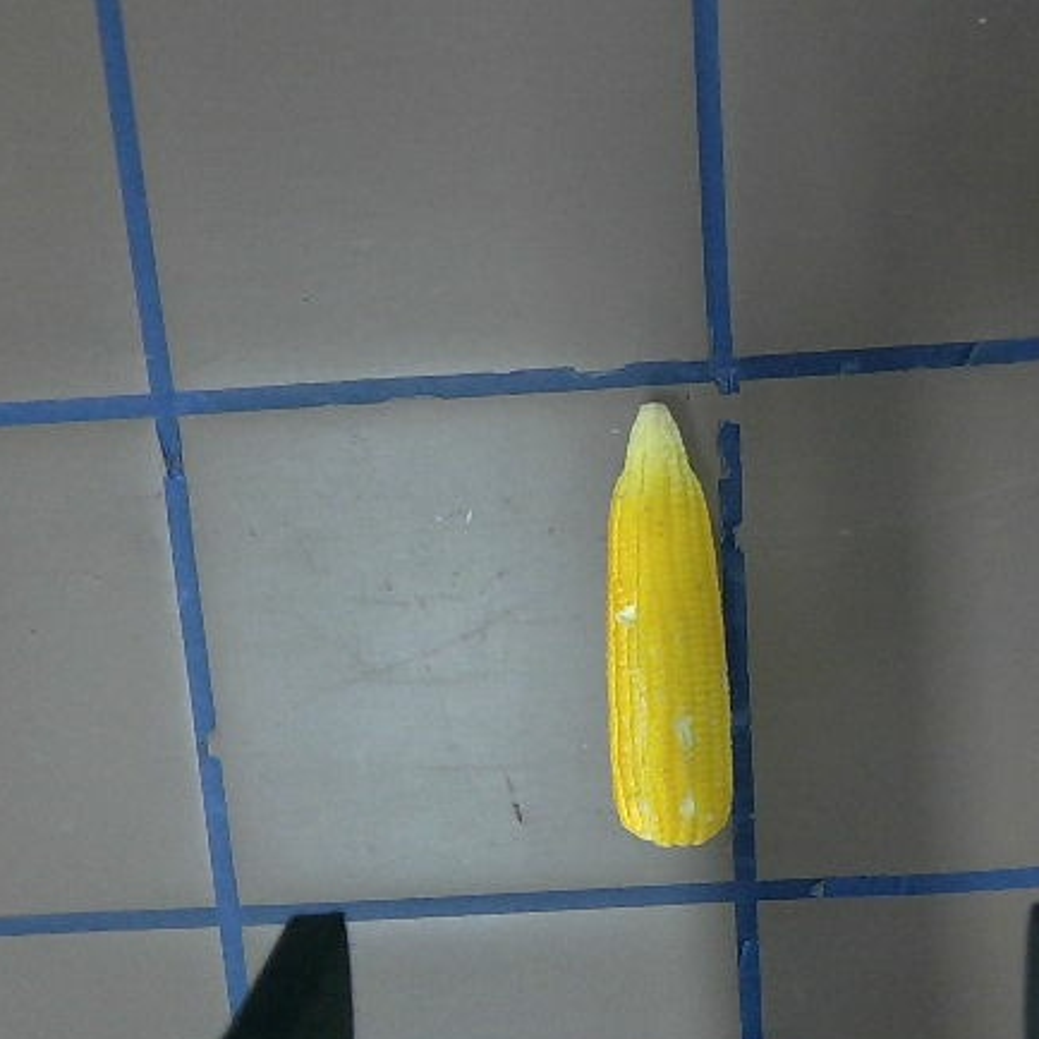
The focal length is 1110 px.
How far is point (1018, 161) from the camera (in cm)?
44.9
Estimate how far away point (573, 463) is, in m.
0.475
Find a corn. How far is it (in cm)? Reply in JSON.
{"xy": [669, 688], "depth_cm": 44.3}
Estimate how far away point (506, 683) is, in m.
0.494
